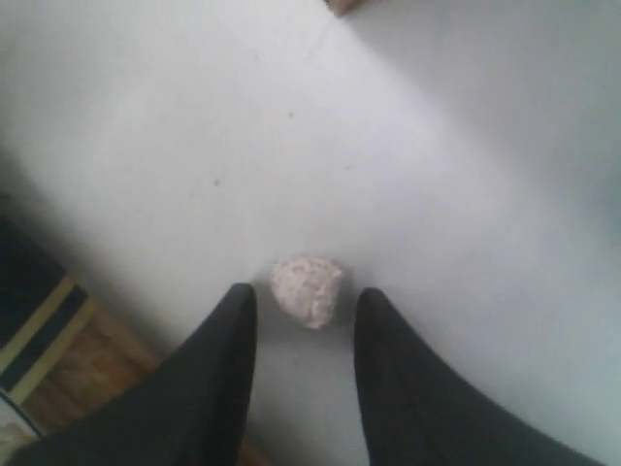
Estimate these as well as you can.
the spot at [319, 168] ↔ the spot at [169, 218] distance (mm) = 39
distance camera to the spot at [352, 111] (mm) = 112
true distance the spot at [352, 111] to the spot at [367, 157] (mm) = 11
